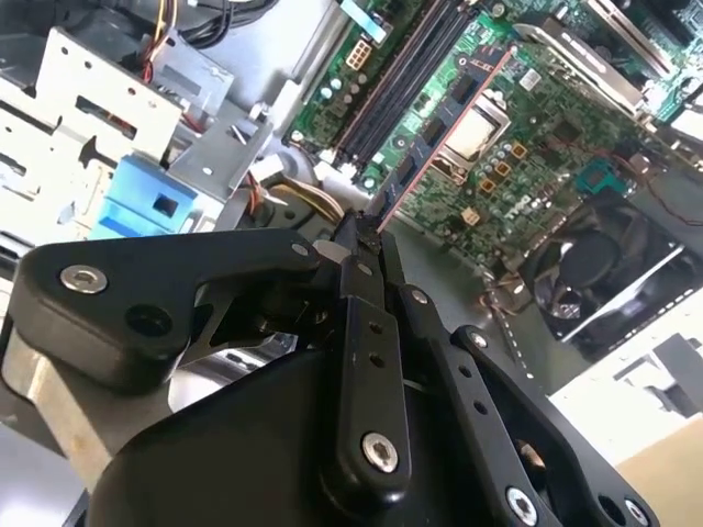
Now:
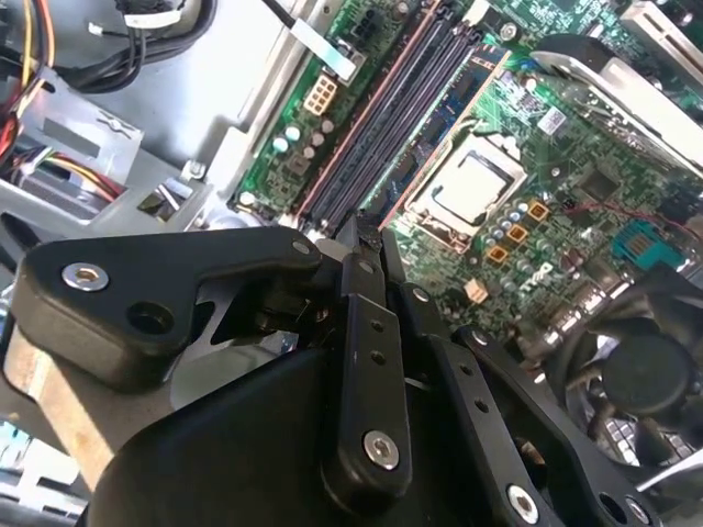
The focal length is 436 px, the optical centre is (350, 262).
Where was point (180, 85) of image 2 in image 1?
[251, 46]
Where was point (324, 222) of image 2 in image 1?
[355, 156]
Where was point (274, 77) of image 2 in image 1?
[322, 41]
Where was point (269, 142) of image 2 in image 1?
[317, 91]
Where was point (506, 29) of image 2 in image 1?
[497, 7]
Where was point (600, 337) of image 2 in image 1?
[563, 246]
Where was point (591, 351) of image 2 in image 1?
[555, 256]
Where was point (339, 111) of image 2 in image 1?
[371, 68]
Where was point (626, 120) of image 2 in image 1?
[574, 72]
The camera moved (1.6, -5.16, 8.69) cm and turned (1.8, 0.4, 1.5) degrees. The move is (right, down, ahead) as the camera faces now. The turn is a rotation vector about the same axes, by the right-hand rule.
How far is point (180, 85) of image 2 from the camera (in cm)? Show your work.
In image 1: (251, 46)
Lens distortion: small
With the camera's turn undone = (251, 46) rotated by (-1.8, -0.4, -1.5) degrees = (244, 65)
Disparity in x = 244 - 180 = 64 px
Pixels from centre = 244 - 350 = -106 px
Depth = (focal length * move right - pixels from centre * move ahead) / disparity = (436 * 1.6 - (-106) * 8.69) / 64 = (697.6 - (-921.14)) / 64 = 1618.74 / 64 = 25.3 cm
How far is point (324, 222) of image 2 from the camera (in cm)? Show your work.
In image 1: (355, 156)
Lens distortion: small
With the camera's turn undone = (355, 156) rotated by (-1.8, -0.4, -1.5) degrees = (349, 170)
Disparity in y = 170 - 222 = -52 px
Pixels from centre = 170 - 262 = -92 px
Depth = (focal length * move down - pixels from centre * move ahead) / disparity = (436 * (-5.16) - (-92) * 8.69) / (-52) = (-2249.76 - (-799.48)) / (-52) = -1450.28 / (-52) = 27.9 cm
